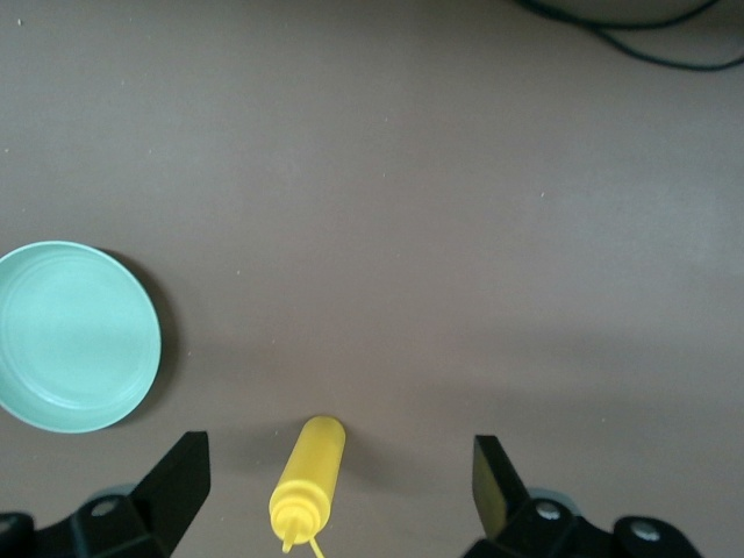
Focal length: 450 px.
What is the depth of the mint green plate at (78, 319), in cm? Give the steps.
Real size ≈ 19.5 cm
Edge pixels: (80, 244), (80, 431)
Size in pixels = 431 - 244 = 187 px
Distance = focal length × real size / size in pixels = 450 × 19.5 / 187 = 46.9 cm
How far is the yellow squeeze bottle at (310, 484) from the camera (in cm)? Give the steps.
Real size ≈ 4.4 cm
Edge pixels: (280, 479), (333, 489)
Size in pixels = √((333 - 280)² + (489 - 479)²) = 54 px
Distance = focal length × real size / size in pixels = 450 × 4.4 / 54 = 36.7 cm
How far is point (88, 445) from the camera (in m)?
0.49
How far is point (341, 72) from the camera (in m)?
0.44
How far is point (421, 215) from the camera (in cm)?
45.3
